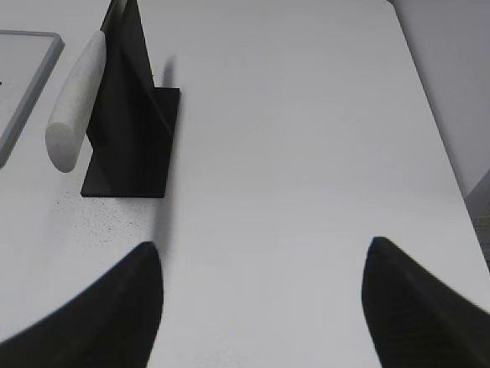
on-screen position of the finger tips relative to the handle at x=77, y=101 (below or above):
Below.
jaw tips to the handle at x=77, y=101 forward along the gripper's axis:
17.2cm.
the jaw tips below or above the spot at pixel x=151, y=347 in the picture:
Above.
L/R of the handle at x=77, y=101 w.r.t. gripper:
Left.
